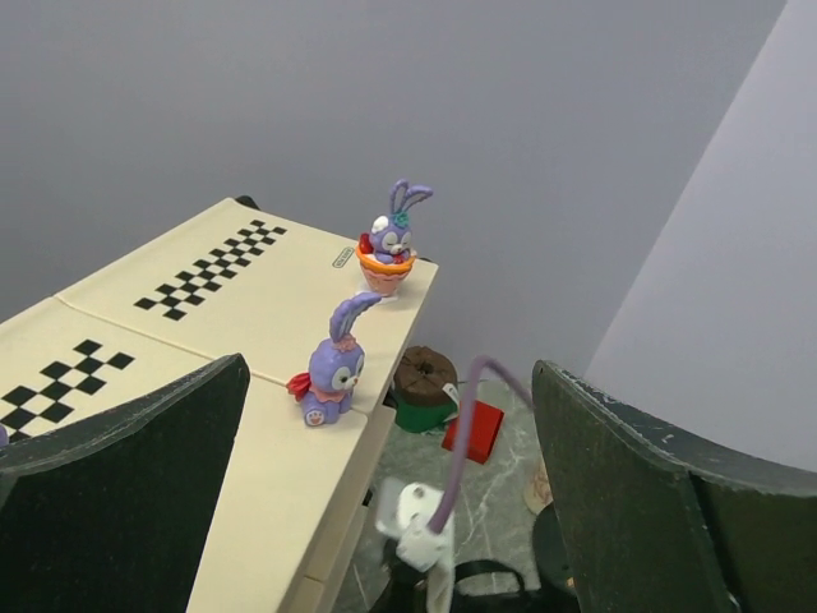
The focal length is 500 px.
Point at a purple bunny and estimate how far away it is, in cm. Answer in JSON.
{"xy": [389, 236], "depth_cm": 40.0}
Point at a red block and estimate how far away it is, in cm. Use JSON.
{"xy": [489, 415], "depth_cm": 94.8}
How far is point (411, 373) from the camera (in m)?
0.873
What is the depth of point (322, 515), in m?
0.258
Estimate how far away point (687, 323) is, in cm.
92.0
